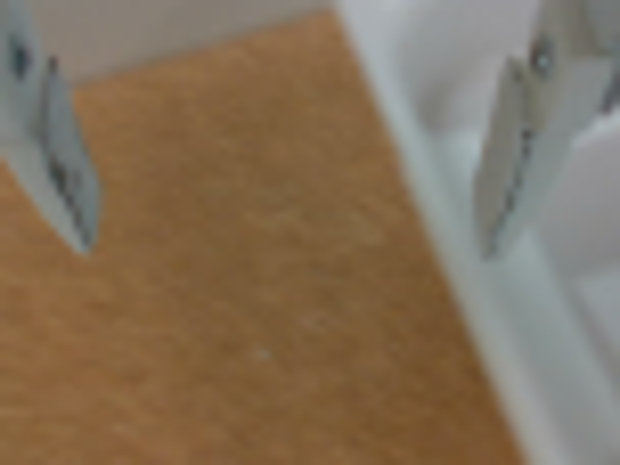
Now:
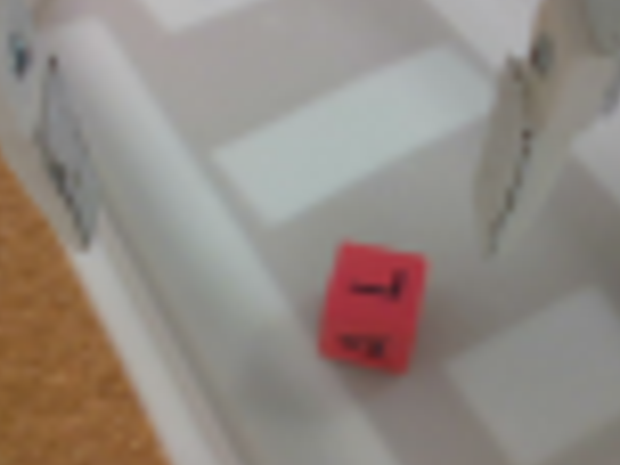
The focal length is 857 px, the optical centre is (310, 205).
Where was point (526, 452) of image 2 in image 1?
out of view
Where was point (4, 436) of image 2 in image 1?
out of view
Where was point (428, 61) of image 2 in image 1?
out of view
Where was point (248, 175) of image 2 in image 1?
[614, 311]
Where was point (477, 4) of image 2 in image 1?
out of view
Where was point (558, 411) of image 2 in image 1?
out of view
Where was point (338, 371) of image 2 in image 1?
out of view
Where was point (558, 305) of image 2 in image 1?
out of view
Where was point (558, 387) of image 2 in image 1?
out of view
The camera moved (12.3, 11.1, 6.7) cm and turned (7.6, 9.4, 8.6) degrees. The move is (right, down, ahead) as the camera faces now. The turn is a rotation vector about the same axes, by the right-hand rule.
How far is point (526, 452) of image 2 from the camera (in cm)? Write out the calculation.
Same point in image 1: out of view, so can't triangulate
Depth ≈ 32.6 cm
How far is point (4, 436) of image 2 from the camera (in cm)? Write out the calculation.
Same point in image 1: out of view, so can't triangulate
Depth ≈ 32.6 cm
